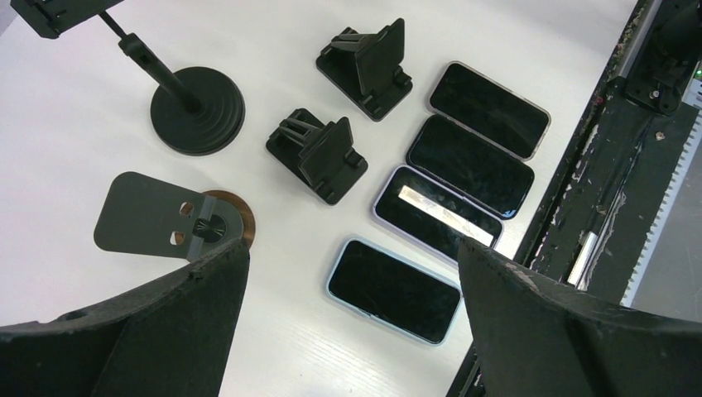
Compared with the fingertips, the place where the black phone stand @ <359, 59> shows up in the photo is higher.
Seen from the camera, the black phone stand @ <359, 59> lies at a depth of 35.7 cm.
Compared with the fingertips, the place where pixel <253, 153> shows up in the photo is higher.
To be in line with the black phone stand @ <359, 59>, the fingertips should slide 0.7 cm to the right.
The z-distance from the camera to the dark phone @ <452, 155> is 43.8 cm.
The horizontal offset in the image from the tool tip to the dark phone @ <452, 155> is 12.1 cm to the right.
